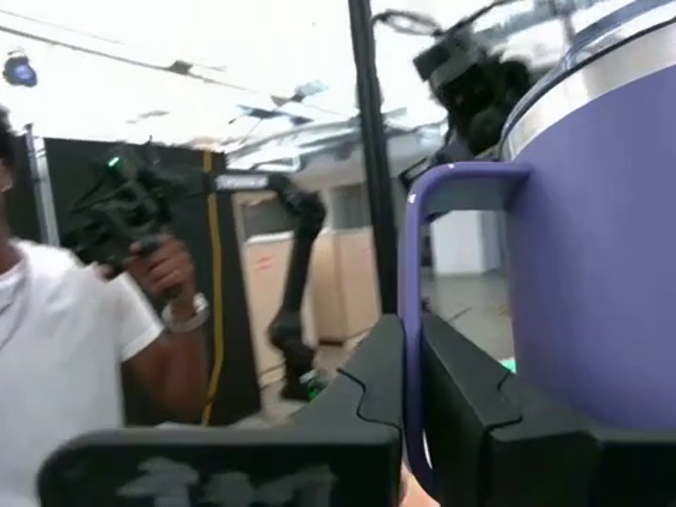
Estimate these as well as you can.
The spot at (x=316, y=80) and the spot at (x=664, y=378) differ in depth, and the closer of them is the spot at (x=664, y=378).
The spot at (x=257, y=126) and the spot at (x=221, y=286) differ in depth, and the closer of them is the spot at (x=221, y=286).
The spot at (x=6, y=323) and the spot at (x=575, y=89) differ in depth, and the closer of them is the spot at (x=575, y=89).
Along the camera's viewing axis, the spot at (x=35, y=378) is 31.0 inches out.
